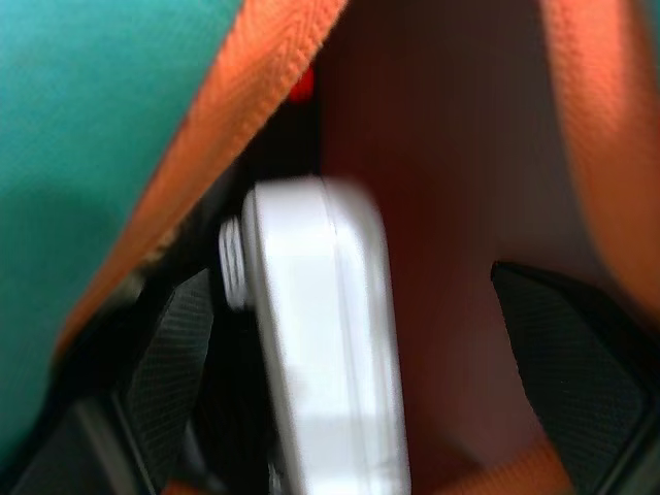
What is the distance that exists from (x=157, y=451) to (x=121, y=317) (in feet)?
0.073

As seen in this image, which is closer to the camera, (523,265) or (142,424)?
(142,424)

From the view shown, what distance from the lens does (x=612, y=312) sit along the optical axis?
67mm

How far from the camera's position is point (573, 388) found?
70 millimetres

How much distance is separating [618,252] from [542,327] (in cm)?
2.2

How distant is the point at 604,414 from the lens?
0.062 m

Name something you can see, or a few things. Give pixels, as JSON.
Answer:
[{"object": "white box", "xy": [325, 351]}]

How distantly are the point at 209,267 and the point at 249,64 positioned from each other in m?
0.045

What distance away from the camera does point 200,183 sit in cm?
6.3

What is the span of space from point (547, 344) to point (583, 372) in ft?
0.037

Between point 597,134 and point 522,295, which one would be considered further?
point 522,295

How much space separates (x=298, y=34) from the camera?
0.194 ft

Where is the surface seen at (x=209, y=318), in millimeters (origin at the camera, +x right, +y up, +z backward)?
(-26, -15, -86)

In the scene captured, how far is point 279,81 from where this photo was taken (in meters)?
0.062

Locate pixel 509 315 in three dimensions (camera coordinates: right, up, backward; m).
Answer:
(0.041, -0.015, -0.093)

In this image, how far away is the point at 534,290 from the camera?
0.265 feet

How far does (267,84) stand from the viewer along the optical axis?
61 millimetres
